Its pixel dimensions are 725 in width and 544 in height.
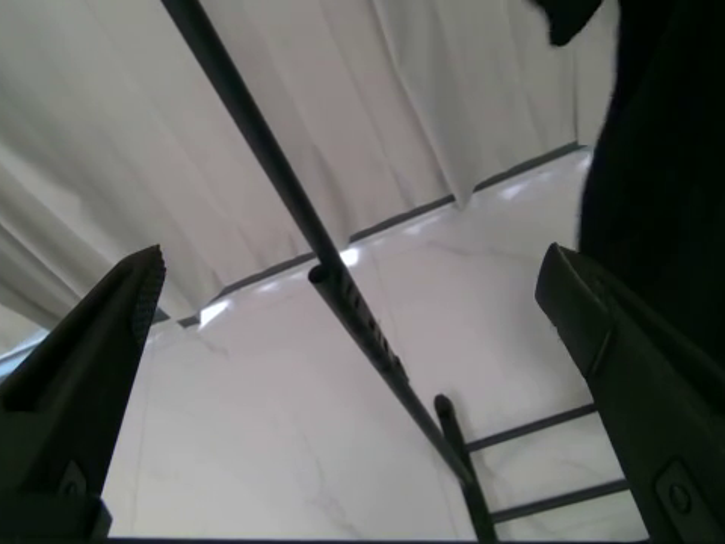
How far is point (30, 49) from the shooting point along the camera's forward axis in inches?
37.22

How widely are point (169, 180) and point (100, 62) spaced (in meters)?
0.332

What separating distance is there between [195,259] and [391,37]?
823mm

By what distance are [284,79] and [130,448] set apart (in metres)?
1.083

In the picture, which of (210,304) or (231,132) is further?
(210,304)

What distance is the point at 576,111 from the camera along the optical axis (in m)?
1.359

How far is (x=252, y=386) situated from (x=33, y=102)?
0.871 meters

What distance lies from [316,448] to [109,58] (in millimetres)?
993

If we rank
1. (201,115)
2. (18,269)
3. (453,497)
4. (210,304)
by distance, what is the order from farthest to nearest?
(210,304), (18,269), (201,115), (453,497)

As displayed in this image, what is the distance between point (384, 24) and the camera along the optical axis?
109.6 cm

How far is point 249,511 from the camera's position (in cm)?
110.5

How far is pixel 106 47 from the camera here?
98.5cm

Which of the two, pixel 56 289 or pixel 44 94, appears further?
pixel 56 289

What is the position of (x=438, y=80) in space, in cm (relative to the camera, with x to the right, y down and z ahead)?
(18.5, -47.1, 123.7)

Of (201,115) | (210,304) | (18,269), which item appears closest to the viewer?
(201,115)

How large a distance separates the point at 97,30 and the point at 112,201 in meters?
0.423

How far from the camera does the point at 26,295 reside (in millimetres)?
1370

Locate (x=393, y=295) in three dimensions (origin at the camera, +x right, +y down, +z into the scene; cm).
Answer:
(8.0, 6.6, 136.4)

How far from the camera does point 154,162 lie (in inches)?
47.38

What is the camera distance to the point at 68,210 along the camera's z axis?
1149 mm

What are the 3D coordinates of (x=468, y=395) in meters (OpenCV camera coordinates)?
(0.234, 0.277, 1.125)

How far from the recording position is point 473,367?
1163 mm

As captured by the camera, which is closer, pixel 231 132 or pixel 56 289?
pixel 231 132
